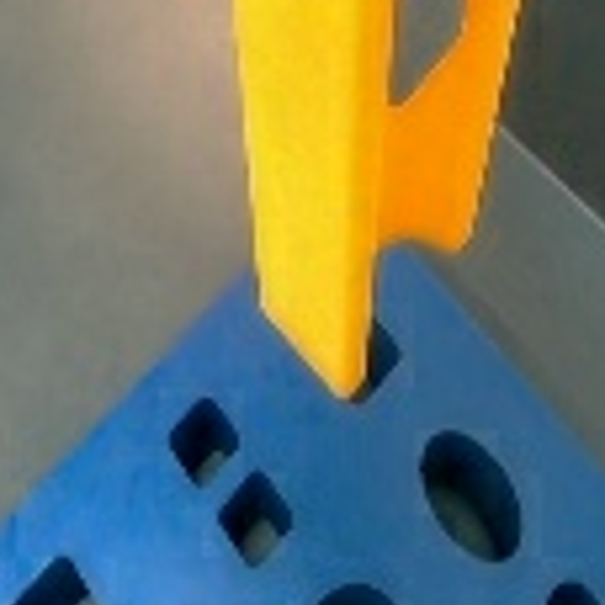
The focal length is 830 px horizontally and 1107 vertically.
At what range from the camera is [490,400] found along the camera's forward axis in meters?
0.353

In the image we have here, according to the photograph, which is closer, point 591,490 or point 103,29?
point 591,490

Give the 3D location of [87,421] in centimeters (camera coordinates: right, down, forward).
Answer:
(-10.2, 4.2, 40.3)

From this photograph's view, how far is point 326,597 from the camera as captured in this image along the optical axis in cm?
32.9

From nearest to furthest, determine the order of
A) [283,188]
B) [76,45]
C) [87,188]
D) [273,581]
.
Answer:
[283,188], [273,581], [87,188], [76,45]

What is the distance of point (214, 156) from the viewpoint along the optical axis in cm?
45.7

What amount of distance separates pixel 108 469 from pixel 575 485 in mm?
189

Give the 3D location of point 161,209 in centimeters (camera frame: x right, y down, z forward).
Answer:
(-7.5, -3.8, 44.4)

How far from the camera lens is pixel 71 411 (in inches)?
15.92

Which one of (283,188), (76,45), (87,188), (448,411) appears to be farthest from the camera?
(76,45)

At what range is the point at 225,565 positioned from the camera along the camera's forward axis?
33.0 centimetres

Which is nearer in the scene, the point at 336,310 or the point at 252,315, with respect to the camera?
the point at 336,310

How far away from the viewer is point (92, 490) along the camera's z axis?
340 mm

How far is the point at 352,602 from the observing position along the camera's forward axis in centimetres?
34.5

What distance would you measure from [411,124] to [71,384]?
0.274 metres

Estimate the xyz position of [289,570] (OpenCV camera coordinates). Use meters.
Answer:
(-0.005, 0.076, 0.329)

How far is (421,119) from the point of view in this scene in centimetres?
17.6

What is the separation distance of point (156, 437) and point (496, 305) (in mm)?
181

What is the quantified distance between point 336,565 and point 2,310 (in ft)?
0.667

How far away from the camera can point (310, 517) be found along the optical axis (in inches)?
13.24

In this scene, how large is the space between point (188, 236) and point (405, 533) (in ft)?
0.568

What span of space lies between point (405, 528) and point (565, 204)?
0.609 ft

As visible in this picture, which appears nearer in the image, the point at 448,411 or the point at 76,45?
the point at 448,411
